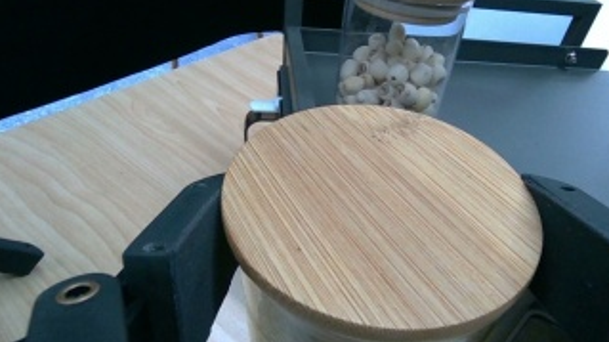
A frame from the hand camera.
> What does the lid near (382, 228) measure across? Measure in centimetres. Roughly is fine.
6
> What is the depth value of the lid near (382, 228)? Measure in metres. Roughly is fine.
0.08
